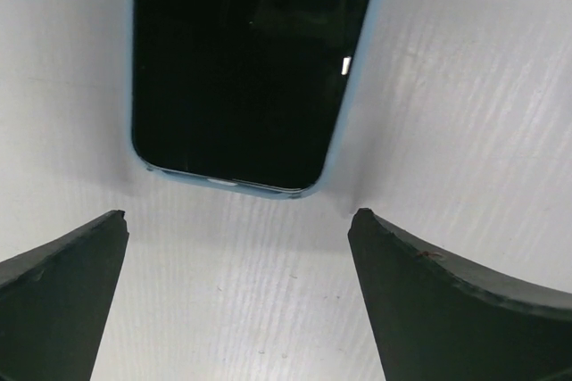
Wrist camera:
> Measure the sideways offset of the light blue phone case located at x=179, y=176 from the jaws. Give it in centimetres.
It comes to 2.2 centimetres left.
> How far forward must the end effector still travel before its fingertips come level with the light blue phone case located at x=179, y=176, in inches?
Approximately 0.4 inches.
